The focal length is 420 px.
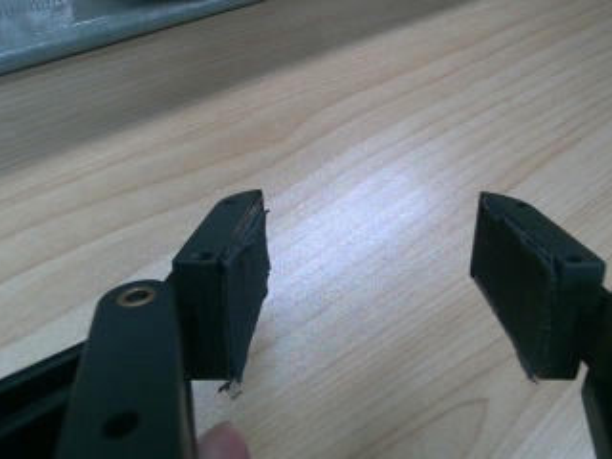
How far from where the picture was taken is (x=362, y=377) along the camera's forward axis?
0.133m

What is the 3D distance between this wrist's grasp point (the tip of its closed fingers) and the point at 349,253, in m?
0.047

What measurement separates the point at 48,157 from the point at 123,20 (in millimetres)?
69

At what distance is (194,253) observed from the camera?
0.080 metres

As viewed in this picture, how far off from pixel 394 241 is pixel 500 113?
93mm

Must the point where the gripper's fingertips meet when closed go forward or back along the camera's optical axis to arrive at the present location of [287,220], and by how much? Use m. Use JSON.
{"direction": "forward", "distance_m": 0.048}

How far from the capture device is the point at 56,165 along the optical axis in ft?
0.509

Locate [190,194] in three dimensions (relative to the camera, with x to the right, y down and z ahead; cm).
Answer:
(-4.2, -1.3, 15.6)

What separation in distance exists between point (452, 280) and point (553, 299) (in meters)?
0.080

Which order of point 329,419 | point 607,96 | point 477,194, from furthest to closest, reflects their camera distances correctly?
point 607,96 → point 477,194 → point 329,419

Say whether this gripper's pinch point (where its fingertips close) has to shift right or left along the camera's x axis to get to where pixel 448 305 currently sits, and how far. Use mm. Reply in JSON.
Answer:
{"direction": "right", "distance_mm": 37}

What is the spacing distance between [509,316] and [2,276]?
0.481 ft

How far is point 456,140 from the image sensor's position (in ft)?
0.595

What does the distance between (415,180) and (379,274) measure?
46mm

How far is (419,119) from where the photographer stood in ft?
0.605

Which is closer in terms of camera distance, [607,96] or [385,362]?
[385,362]

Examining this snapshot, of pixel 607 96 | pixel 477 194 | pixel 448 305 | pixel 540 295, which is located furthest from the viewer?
pixel 607 96

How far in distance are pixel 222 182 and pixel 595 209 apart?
161mm

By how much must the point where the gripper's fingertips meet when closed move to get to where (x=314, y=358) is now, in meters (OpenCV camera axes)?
(-0.012, 0.046, 0.027)

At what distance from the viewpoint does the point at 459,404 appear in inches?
5.18

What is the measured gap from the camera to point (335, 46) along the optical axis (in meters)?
0.199

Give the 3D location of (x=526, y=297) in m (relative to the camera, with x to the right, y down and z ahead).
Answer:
(0.045, 0.014, 0.080)

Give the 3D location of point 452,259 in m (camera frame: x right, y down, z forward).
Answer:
(0.056, 0.011, 0.155)

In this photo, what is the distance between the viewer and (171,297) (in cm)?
7.6

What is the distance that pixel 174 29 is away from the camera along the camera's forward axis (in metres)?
0.191

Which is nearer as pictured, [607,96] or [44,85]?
[44,85]
